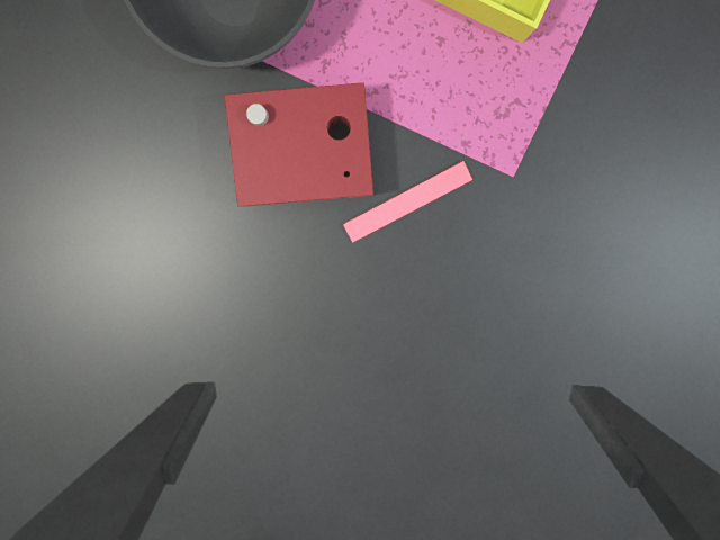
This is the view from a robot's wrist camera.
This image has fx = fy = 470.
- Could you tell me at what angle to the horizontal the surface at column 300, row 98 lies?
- 0°
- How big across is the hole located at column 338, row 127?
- 0.7in
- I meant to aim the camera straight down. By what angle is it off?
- 8°
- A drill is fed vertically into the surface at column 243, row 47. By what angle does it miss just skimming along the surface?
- 49°
